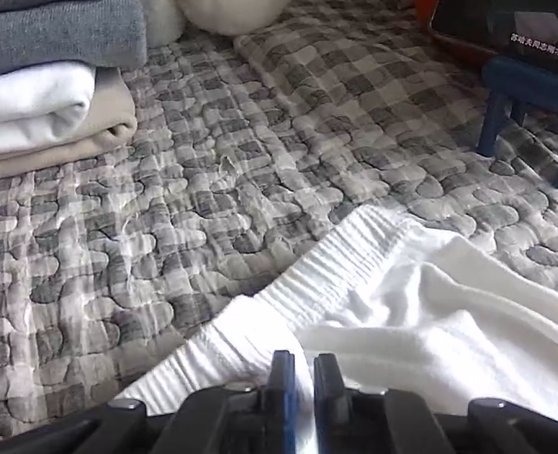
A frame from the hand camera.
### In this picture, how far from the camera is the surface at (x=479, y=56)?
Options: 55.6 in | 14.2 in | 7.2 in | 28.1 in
14.2 in

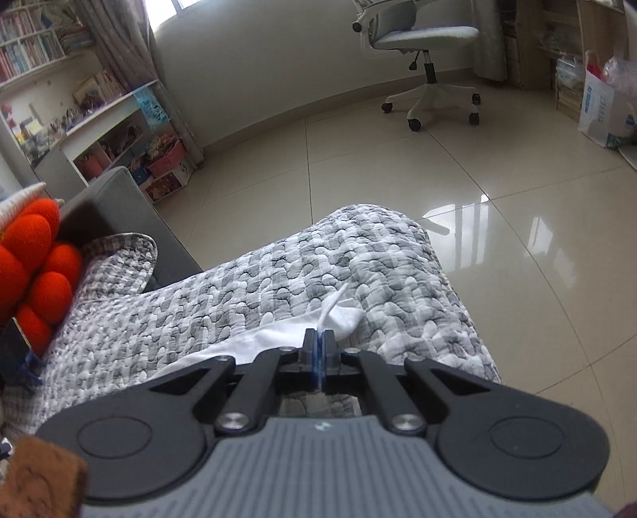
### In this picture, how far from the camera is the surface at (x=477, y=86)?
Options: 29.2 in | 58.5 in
58.5 in

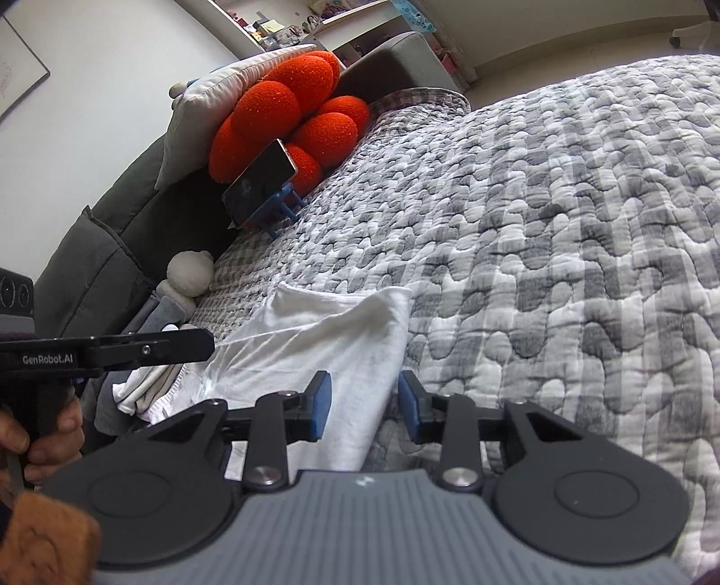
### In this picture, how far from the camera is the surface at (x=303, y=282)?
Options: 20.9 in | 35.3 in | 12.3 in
12.3 in

